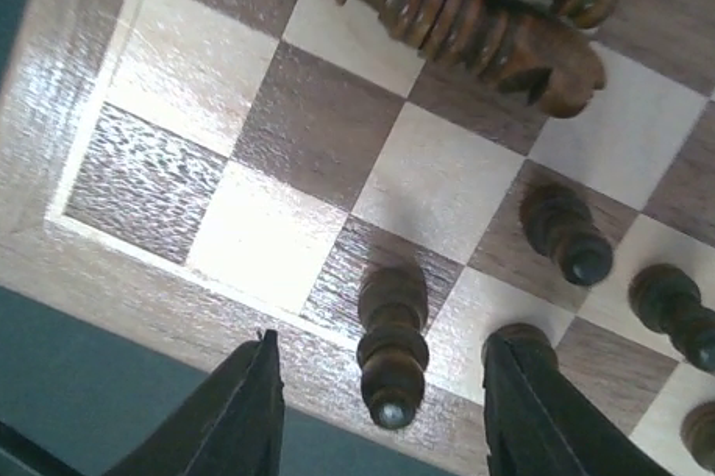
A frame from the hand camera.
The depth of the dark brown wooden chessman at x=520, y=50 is 11.8 centimeters.
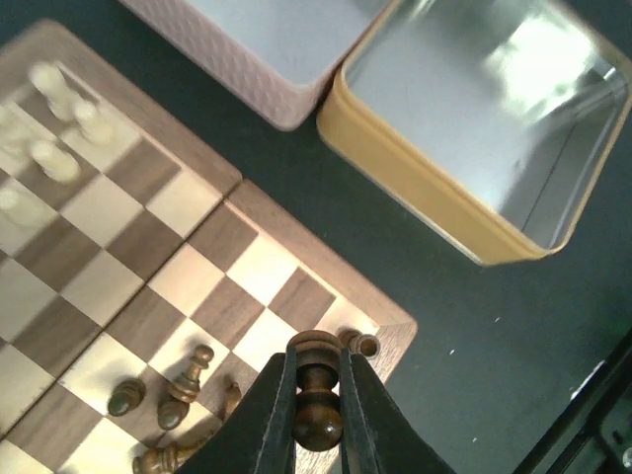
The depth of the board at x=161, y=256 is 21.2 centimeters.
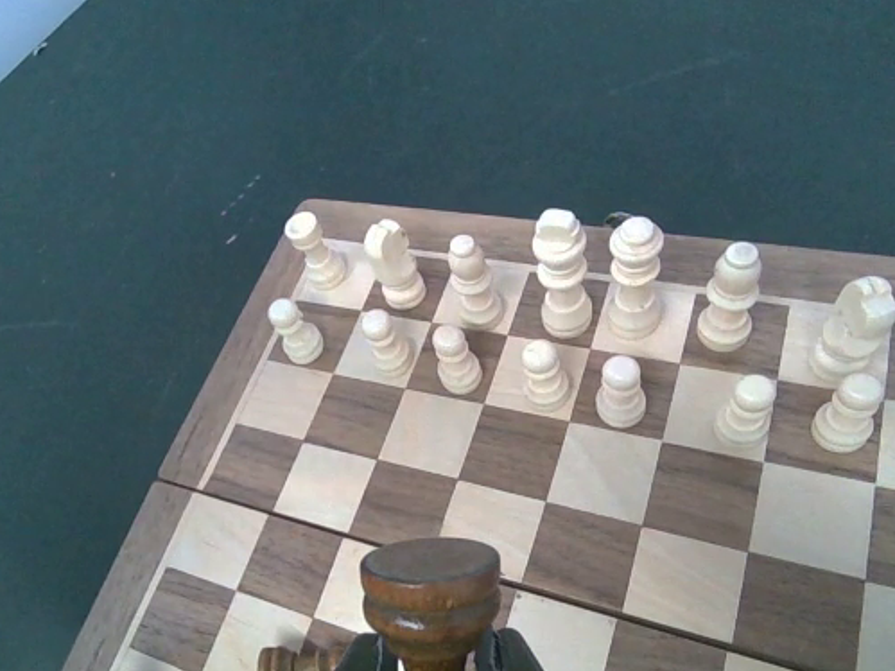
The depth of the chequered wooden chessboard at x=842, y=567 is 19.7 centimeters.
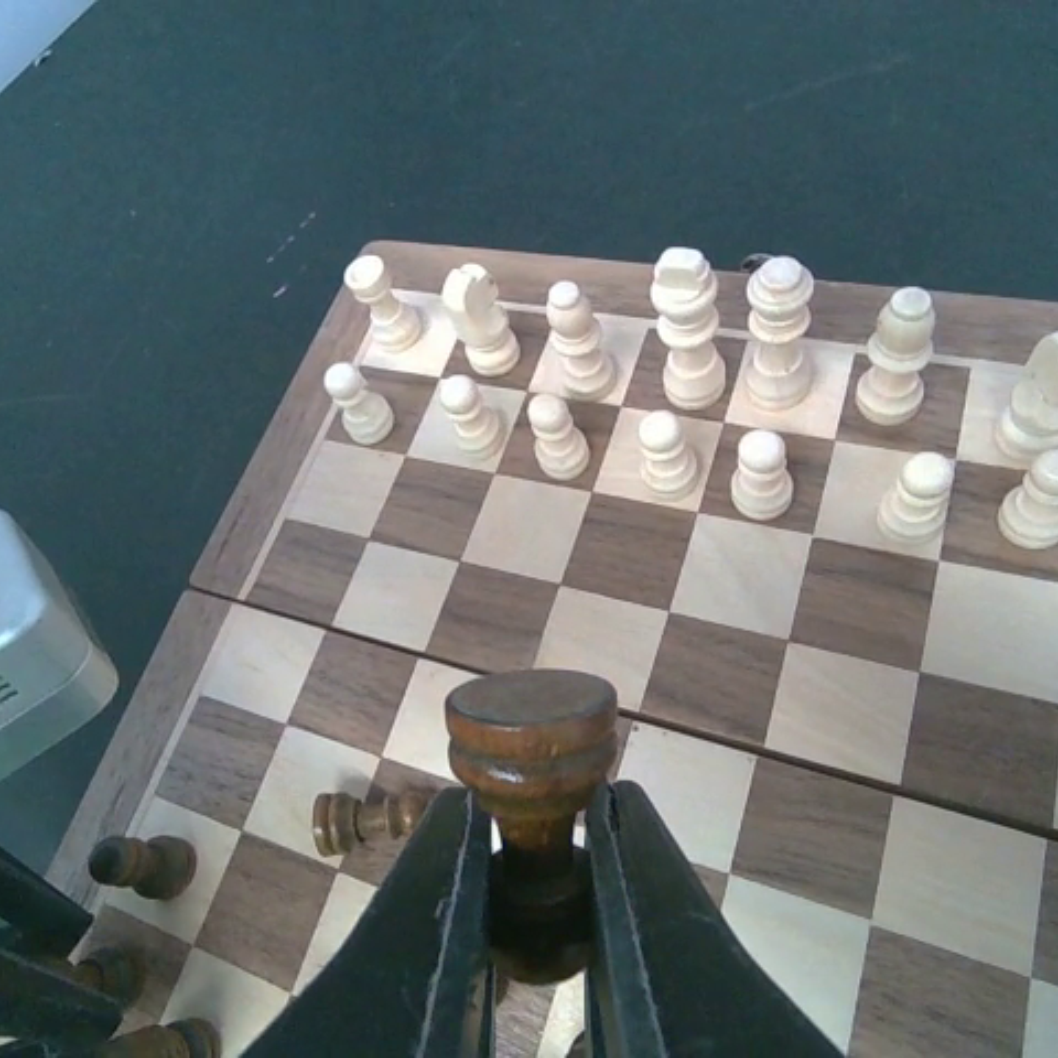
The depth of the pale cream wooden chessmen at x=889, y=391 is 22.6 centimeters.
